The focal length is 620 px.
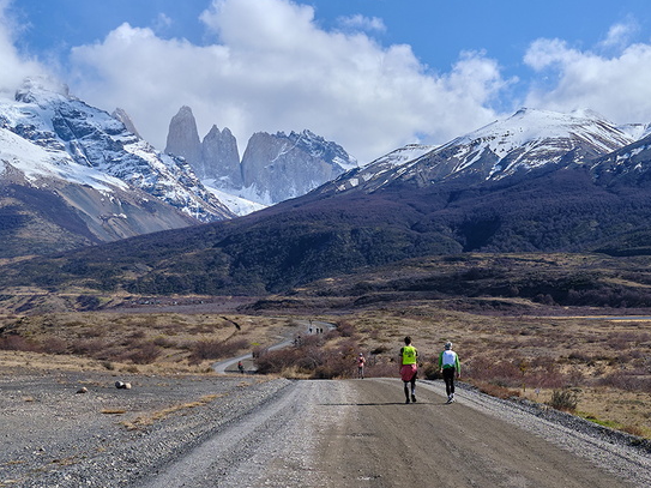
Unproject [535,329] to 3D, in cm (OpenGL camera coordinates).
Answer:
(2587, -1053, -7753)

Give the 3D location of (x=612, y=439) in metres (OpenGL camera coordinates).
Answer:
(6.36, -4.34, -14.08)

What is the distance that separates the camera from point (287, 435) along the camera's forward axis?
13.7m

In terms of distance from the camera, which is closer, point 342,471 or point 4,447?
point 342,471

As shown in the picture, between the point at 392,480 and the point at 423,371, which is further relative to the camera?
the point at 423,371

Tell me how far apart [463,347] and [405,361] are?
38404 mm

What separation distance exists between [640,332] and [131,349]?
177ft

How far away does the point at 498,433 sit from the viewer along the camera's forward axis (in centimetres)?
1379

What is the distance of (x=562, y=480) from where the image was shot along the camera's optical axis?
971cm

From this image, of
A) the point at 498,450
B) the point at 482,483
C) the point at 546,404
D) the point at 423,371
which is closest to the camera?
the point at 482,483

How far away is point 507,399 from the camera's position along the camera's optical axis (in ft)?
72.5

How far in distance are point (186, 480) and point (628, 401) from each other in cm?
1893

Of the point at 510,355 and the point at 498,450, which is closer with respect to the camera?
the point at 498,450

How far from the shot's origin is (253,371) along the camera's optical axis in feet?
140

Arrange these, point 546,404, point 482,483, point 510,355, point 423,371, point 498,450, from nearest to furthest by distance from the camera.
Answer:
point 482,483 → point 498,450 → point 546,404 → point 423,371 → point 510,355

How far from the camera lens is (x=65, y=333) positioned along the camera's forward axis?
58490 mm

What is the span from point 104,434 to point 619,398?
61.4 feet

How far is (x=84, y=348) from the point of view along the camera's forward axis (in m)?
49.8

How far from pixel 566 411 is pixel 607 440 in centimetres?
564

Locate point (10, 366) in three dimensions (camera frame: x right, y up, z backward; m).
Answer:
(-15.27, -5.94, -29.99)

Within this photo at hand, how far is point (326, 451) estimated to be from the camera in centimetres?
1176

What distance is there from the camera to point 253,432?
47.0 feet

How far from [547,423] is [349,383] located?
1451 centimetres
